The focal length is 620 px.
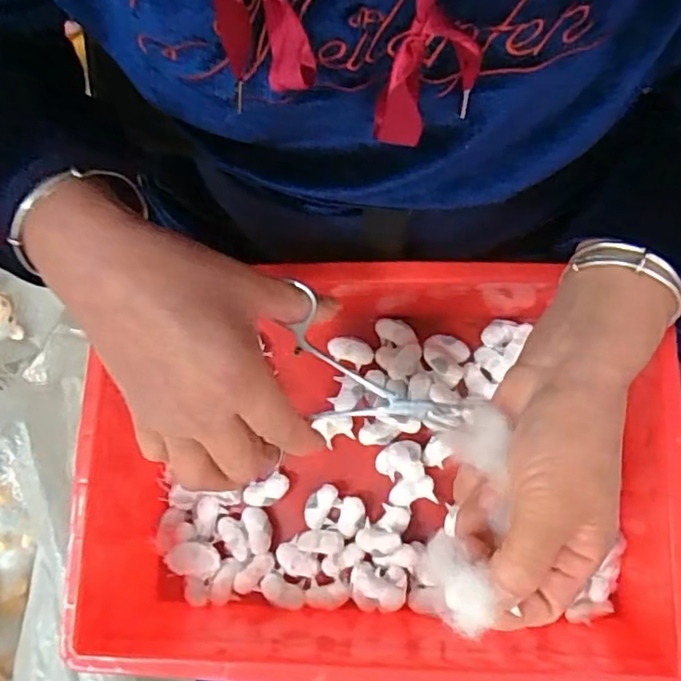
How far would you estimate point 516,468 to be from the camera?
0.913ft

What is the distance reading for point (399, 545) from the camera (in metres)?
0.425

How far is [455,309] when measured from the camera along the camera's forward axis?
0.463 metres

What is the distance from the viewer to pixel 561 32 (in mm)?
245

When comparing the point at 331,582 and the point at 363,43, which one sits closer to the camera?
the point at 363,43

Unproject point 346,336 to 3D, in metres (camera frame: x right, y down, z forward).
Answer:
(0.005, -0.003, 0.468)

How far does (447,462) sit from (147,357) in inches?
9.52

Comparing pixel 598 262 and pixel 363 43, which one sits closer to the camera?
pixel 363 43

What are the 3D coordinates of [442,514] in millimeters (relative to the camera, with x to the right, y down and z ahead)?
(74, 123, 438)

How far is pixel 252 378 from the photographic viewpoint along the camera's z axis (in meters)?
0.293

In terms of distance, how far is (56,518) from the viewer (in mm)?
544

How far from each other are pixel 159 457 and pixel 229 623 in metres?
0.183

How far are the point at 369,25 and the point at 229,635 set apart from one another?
39.6cm

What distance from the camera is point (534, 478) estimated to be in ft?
0.877

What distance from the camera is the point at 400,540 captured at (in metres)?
0.428

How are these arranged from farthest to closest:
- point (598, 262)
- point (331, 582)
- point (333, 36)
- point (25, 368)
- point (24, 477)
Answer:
1. point (25, 368)
2. point (24, 477)
3. point (331, 582)
4. point (598, 262)
5. point (333, 36)

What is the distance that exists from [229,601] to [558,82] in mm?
397

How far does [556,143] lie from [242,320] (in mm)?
185

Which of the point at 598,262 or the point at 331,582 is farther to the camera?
the point at 331,582

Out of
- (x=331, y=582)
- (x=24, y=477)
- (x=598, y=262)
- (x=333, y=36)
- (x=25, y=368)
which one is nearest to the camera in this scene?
(x=333, y=36)

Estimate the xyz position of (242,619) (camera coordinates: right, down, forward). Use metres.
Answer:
(-0.068, 0.196, 0.448)

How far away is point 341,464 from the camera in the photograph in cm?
46.0

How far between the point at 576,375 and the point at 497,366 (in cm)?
16.1
